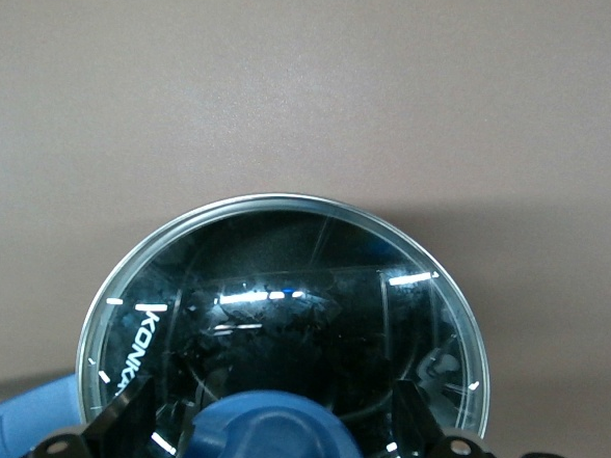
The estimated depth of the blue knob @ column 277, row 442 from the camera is 12.2 centimeters.
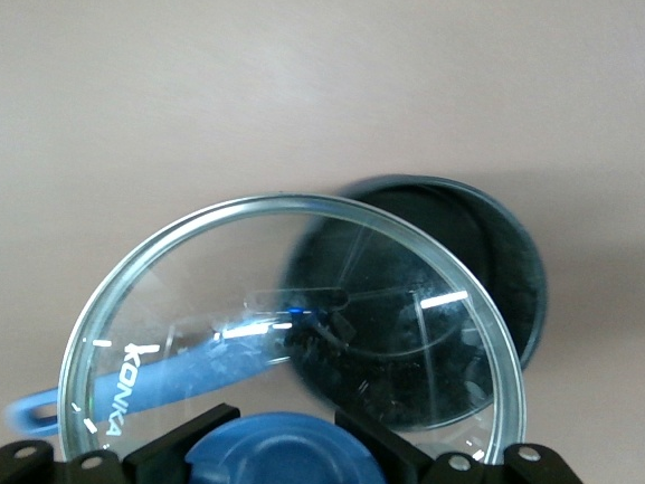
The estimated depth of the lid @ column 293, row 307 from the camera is 18.3 centimeters.
